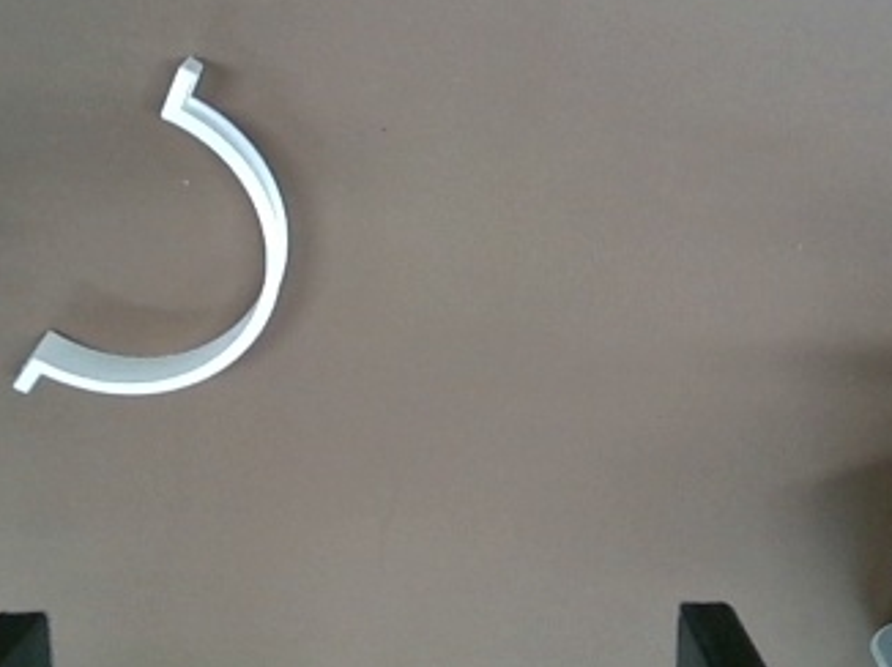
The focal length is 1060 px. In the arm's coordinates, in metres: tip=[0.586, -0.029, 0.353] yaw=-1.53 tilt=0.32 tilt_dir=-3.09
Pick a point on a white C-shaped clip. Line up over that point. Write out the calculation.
White C-shaped clip: pixel (67, 362)
Spot straight below the gripper: (408, 59)
Error right in the picture ≈ -0.180 m
Error up in the picture ≈ -0.150 m
Picture right, in the arm's axes = (cos(yaw), sin(yaw)) = (cos(-1.53), sin(-1.53)) = (0.041, -0.999)
Picture up, in the arm's axes = (-sin(yaw), cos(yaw)) = (0.999, 0.041)
Move = error right × picture right + error up × picture up = -0.180 × (0.041, -0.999) + (-0.150) × (0.999, 0.041) = (-0.157, 0.174) m
Goal = tip + move = (0.586, -0.029) + (-0.157, 0.174) = (0.429, 0.145) m
Distance to move = √((-0.157)² + 0.174²) = 0.234 m
Lined up before the move (within 0.02 m)? 0.234 ≥ 0.02, so no
